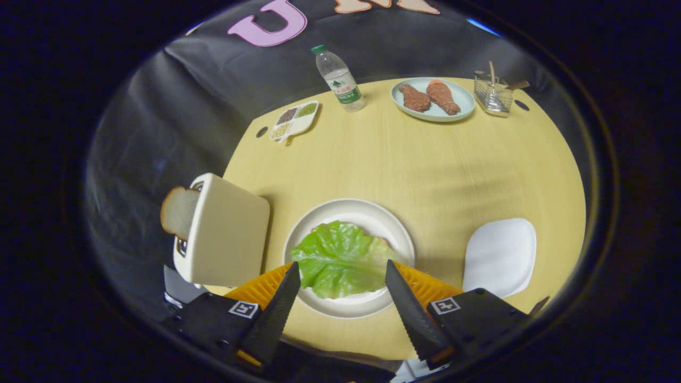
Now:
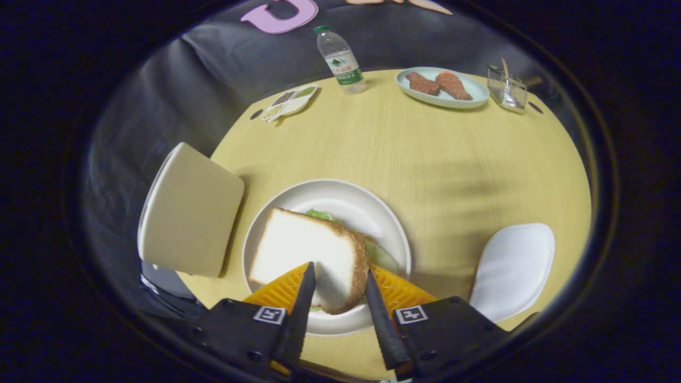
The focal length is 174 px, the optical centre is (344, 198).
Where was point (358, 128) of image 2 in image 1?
[363, 148]
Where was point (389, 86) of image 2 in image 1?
[385, 103]
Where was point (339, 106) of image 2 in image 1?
[342, 124]
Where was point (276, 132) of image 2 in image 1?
[288, 152]
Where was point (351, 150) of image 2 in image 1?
[360, 169]
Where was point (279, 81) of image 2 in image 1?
[277, 96]
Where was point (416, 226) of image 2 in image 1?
[418, 229]
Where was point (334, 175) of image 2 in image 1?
[349, 192]
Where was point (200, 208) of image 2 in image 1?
[235, 229]
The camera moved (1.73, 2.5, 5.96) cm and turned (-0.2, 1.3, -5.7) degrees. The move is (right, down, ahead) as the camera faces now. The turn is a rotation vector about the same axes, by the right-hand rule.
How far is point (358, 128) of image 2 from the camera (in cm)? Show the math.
Match in image 1: (363, 148)
Lens distortion: too large to triangulate
Depth: about 27.7 cm
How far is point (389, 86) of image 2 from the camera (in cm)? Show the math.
Match in image 1: (385, 103)
Lens distortion: too large to triangulate
Depth: about 32.5 cm
